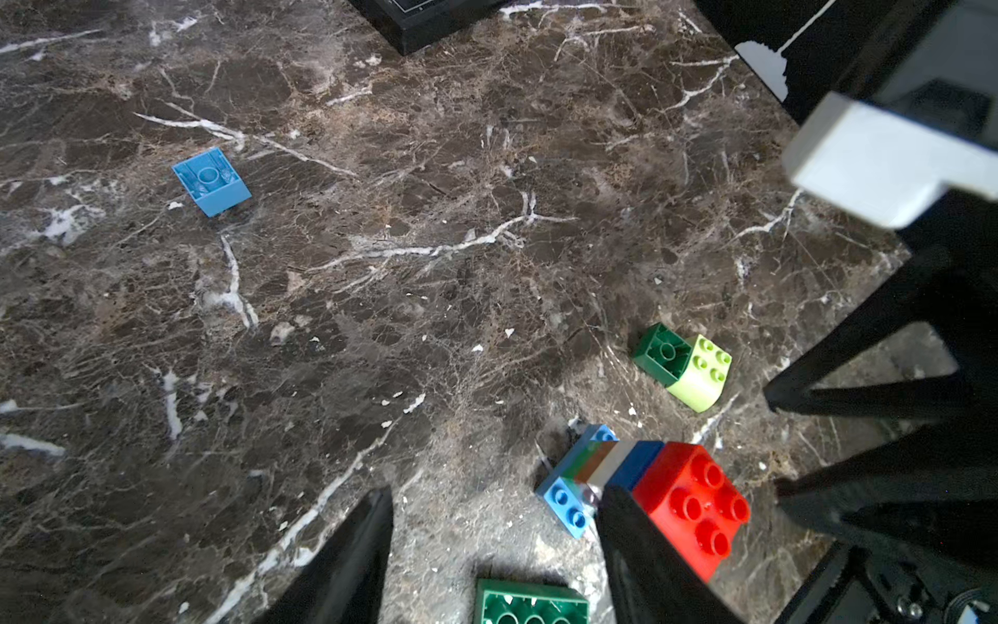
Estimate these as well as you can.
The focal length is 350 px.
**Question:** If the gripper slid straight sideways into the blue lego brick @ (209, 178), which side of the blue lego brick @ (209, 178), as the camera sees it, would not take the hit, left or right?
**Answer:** Left

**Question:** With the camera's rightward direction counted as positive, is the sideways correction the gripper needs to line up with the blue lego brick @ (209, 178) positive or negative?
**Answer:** Negative

